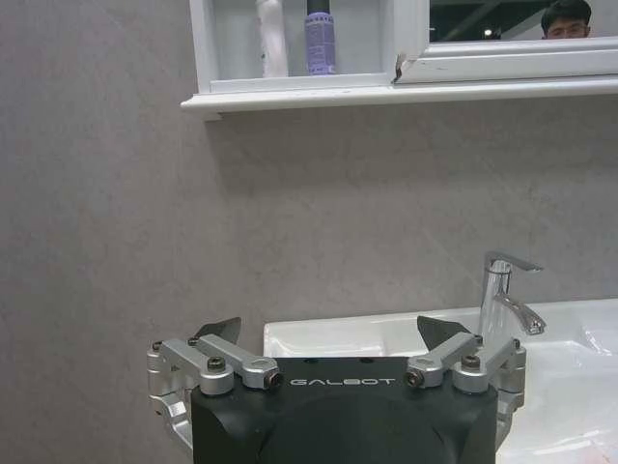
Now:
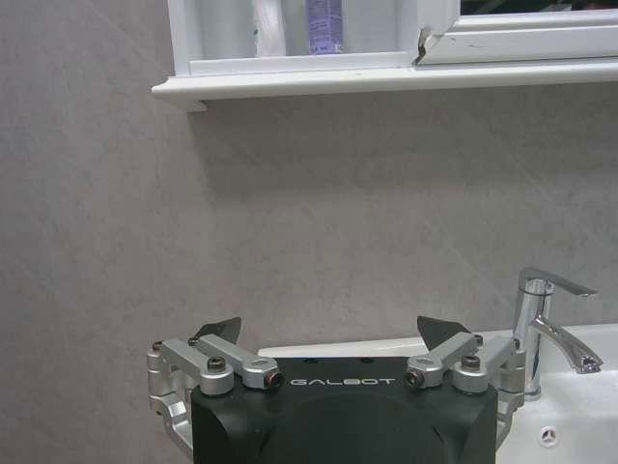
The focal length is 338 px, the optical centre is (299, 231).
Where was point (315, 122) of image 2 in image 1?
[312, 129]
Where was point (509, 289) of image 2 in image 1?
[478, 271]
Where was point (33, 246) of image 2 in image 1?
[72, 235]
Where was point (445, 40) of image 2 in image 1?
[417, 64]
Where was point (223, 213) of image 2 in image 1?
[235, 206]
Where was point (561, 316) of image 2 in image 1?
[525, 295]
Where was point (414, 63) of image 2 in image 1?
[393, 82]
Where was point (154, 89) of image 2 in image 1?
[182, 104]
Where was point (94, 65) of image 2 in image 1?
[126, 81]
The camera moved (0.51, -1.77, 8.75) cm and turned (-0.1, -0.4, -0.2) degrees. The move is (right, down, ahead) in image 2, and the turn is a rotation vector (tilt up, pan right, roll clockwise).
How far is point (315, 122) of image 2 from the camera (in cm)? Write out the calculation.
Match in image 1: (312, 129)
Lens distortion: small
Corrected for the turn = (312, 129) rotated by (0.1, 0.4, 0.2) degrees = (315, 128)
Shift in y = 128 - 122 = 6 px, too small to triangulate
Depth ≈ 47.8 cm
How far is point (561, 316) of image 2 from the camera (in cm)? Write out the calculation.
Match in image 1: (525, 295)
Lens distortion: small
Corrected for the turn = (525, 295) rotated by (0.1, 0.4, 0.2) degrees = (528, 295)
Shift in x = 528 - 561 = -33 px
Pixels from centre = 528 - 299 = 229 px
Depth = (focal length × move right - pixels from centre × move ahead) / shift = (338 × 0.51 - 229 × 8.75) / (-33) = (172.38 - 2003.75) / (-33) = -1831.37 / (-33) = 55.5 cm
